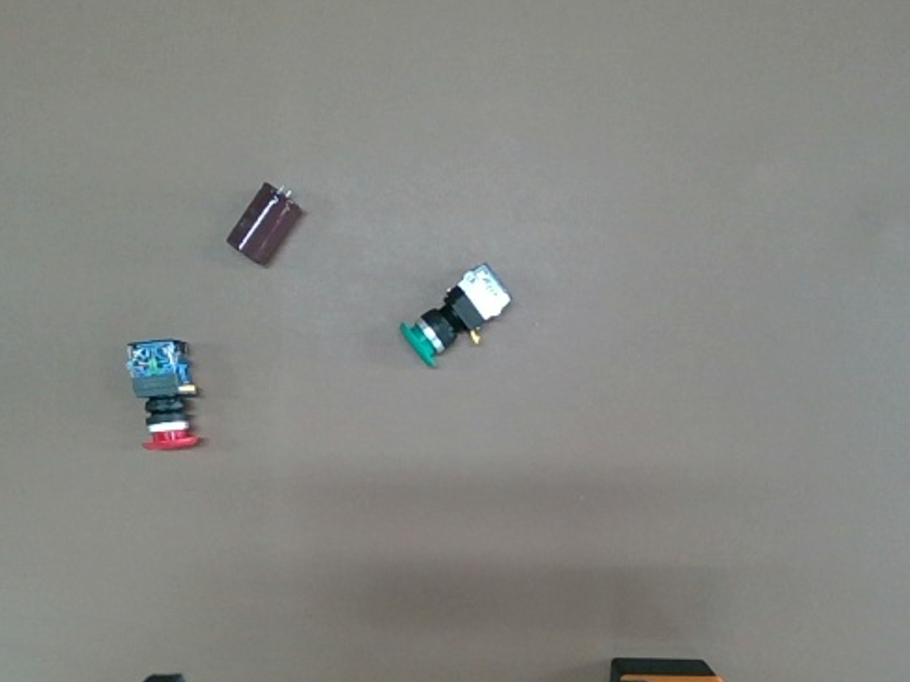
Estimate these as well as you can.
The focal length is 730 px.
In reality, the dark purple cylinder near column 271, row 213 is 0.030 meters wide.
A ruler laid along the dark purple cylinder near column 271, row 213 would read about 0.054 meters.
From where the picture was taken, the dark purple cylinder near column 271, row 213 is about 0.509 meters away.
